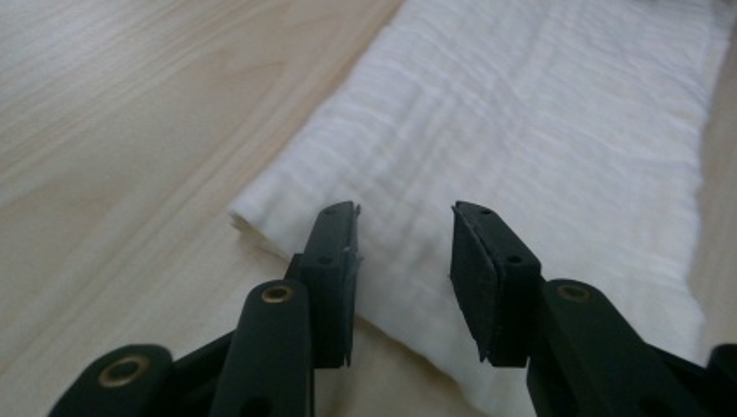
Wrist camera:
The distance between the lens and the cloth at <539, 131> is 6.2 in.
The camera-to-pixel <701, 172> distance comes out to 6.5 in.
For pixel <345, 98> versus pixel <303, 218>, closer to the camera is pixel <303, 218>.
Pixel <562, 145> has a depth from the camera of 6.1 in.
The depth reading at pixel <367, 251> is 4.2 in.
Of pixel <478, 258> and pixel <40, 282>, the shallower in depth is pixel <478, 258>.
